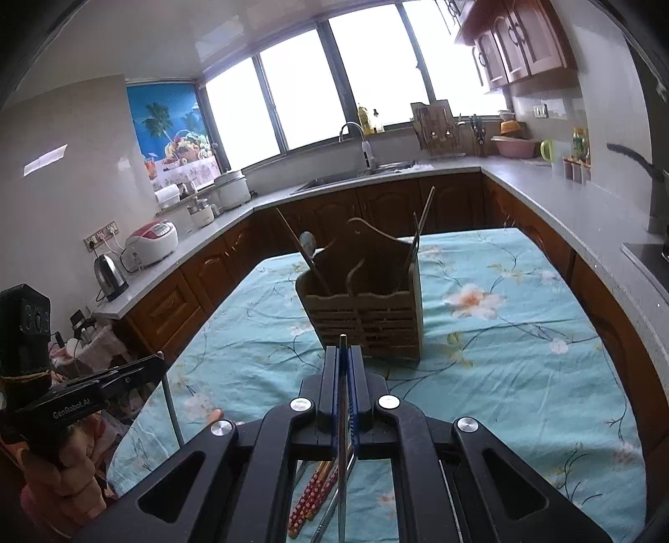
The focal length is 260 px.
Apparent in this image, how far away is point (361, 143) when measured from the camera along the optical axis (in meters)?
1.74

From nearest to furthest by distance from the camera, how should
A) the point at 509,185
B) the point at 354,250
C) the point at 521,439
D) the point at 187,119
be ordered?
the point at 521,439
the point at 354,250
the point at 509,185
the point at 187,119

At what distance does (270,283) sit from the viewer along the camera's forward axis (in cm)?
65.1

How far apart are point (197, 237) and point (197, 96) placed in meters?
1.74

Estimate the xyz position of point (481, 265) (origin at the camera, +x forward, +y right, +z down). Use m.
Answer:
(0.475, 0.293, -0.044)

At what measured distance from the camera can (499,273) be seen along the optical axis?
435mm

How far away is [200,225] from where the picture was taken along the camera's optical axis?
5.325 ft

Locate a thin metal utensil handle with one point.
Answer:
(342, 460)

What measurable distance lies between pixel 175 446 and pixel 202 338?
27.3cm

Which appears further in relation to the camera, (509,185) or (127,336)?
(127,336)

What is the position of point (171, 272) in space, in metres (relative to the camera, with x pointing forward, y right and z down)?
(1.028, -0.791, -0.065)

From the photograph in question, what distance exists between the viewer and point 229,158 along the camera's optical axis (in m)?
2.20

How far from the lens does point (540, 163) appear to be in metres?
0.97

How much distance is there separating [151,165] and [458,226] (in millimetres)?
2217

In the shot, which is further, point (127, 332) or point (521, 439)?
point (127, 332)

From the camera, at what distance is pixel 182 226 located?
160.7 cm

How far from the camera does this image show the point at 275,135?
1965 millimetres

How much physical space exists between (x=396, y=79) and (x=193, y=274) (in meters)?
1.99
